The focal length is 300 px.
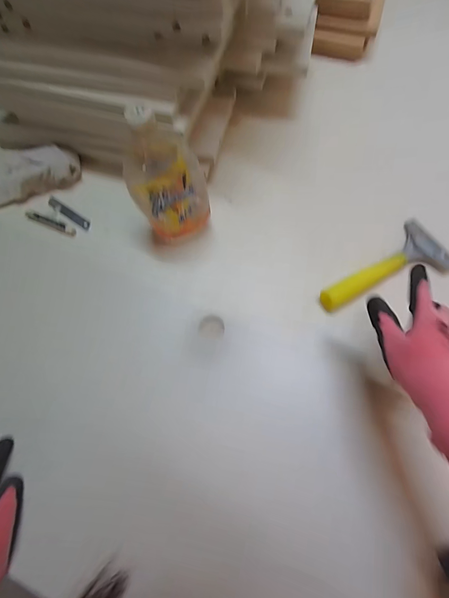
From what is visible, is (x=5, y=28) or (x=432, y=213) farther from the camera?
(x=432, y=213)

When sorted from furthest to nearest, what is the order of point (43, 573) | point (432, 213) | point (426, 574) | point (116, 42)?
point (432, 213) → point (116, 42) → point (43, 573) → point (426, 574)

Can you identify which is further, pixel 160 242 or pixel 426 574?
pixel 160 242

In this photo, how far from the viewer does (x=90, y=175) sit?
1.770ft

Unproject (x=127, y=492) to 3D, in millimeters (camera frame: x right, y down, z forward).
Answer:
(-158, 314, 488)

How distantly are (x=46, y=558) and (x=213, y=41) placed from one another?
71.2 centimetres

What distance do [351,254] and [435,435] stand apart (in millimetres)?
295

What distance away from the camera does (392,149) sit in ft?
1.952

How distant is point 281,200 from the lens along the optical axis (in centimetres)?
54.7

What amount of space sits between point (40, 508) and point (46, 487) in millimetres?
25

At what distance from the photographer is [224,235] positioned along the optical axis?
478mm

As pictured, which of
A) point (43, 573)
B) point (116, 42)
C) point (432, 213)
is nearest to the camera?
point (43, 573)

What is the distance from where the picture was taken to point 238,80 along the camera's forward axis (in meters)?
0.552

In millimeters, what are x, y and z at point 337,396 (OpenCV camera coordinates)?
(147, 127, 390)

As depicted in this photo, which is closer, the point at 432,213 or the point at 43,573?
the point at 43,573

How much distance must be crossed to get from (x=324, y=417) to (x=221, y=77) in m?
0.590

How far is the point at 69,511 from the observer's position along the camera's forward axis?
42.4 cm

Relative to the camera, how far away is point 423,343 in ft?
0.881

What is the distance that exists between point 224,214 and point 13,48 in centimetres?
39.5

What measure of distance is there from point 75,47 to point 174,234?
0.323m

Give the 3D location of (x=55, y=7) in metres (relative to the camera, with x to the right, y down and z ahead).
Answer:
(-0.234, -0.404, 0.416)

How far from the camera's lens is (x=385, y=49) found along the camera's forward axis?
2.238ft

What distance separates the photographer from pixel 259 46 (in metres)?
0.486
